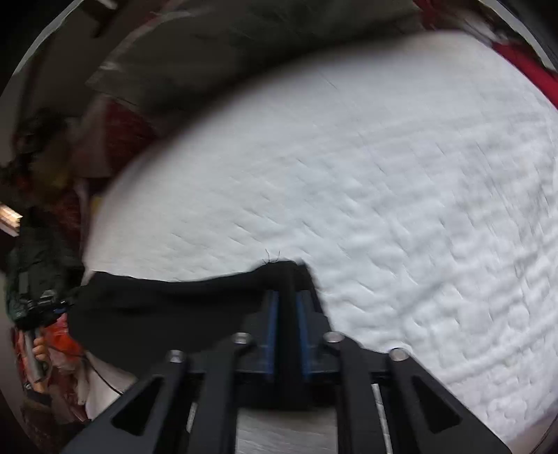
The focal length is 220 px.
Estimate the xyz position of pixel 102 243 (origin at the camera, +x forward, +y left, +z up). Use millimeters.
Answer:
(381, 437, -7)

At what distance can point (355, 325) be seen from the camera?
0.125 m

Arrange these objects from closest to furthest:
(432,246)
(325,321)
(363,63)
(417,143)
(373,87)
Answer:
1. (325,321)
2. (432,246)
3. (417,143)
4. (373,87)
5. (363,63)

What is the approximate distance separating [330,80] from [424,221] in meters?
0.211

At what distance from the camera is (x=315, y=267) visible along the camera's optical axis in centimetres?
14.7

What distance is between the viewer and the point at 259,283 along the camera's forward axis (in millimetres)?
143

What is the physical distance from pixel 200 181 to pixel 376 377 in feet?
0.820

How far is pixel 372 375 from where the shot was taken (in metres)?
0.063

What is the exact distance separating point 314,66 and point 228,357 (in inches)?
14.01

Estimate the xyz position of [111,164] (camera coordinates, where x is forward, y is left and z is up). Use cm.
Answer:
(51.5, 58.3, 25.6)

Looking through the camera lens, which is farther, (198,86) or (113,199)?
(113,199)

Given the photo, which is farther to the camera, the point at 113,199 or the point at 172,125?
the point at 113,199

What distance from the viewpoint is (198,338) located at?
154 mm

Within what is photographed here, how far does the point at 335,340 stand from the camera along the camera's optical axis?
0.245 feet

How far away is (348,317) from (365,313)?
0.037 ft

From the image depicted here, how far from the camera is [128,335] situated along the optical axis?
182 millimetres

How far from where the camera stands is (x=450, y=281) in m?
0.105

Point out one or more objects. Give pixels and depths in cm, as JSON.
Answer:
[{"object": "pants", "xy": [167, 300], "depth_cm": 18.1}, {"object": "quilt", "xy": [384, 196], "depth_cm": 14.1}]
